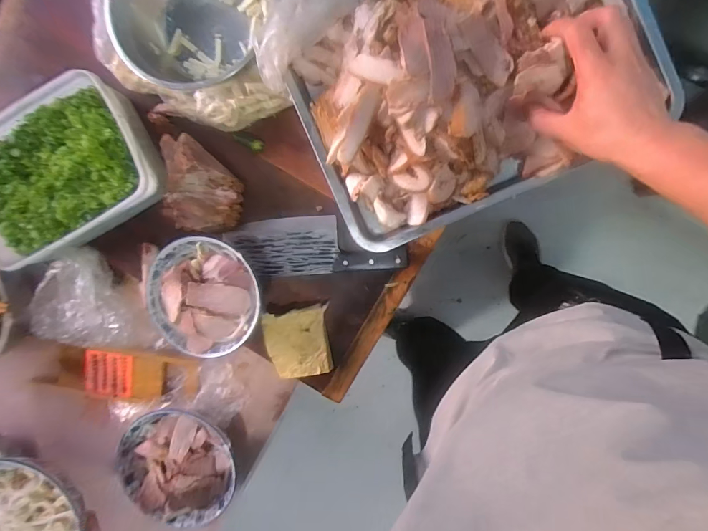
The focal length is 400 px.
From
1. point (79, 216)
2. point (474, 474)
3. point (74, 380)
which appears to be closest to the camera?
point (474, 474)

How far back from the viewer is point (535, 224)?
1.45 meters

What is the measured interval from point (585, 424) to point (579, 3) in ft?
1.40

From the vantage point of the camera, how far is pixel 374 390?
5.153 ft

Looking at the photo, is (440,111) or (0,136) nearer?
(440,111)

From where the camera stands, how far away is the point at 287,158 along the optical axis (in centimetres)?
68.4

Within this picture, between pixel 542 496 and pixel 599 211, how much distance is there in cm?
137.8

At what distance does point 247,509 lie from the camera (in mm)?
1446

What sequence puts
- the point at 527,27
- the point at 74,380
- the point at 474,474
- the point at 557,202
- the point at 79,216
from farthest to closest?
the point at 557,202 → the point at 74,380 → the point at 79,216 → the point at 527,27 → the point at 474,474

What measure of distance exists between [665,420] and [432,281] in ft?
4.18

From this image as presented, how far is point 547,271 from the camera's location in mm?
1238

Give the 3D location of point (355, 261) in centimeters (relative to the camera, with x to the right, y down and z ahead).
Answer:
(0.3, -0.7, 65.3)

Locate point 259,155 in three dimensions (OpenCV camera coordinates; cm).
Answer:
(-15.4, -18.0, 66.2)

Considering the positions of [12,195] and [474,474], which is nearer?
[474,474]

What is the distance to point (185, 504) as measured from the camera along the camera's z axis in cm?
73.1

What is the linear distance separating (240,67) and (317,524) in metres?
1.57

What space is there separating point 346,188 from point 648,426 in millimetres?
376

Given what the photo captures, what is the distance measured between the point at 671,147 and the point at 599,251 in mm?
1237

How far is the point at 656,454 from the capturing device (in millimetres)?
228

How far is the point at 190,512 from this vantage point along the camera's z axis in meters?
0.74

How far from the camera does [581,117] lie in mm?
390

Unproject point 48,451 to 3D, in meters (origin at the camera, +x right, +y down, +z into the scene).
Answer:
(-0.629, 0.383, 0.841)

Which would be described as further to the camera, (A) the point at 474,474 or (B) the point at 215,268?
(B) the point at 215,268
